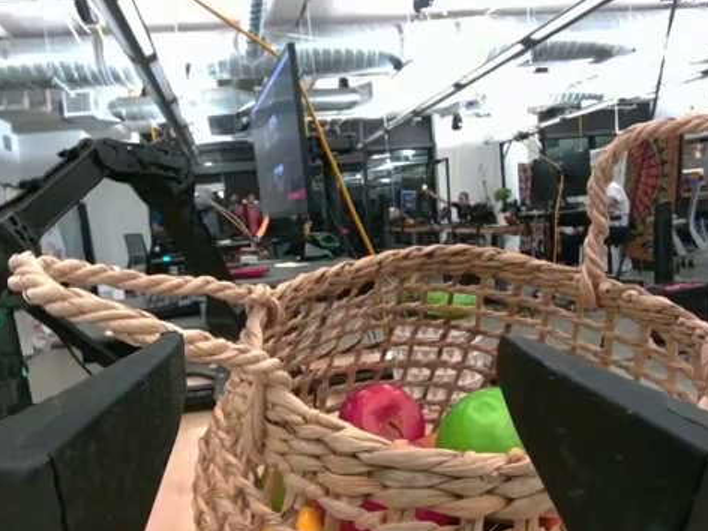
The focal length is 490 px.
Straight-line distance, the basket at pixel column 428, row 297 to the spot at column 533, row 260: 10 cm.
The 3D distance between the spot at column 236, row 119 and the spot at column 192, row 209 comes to 502 cm.
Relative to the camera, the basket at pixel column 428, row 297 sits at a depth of 44 cm.
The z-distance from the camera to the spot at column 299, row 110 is 106 cm.
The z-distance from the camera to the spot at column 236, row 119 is 533 cm.
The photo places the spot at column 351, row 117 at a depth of 567 cm.
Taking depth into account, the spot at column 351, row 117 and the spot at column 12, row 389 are 557 cm apart.
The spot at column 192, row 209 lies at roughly 68 cm from the camera.
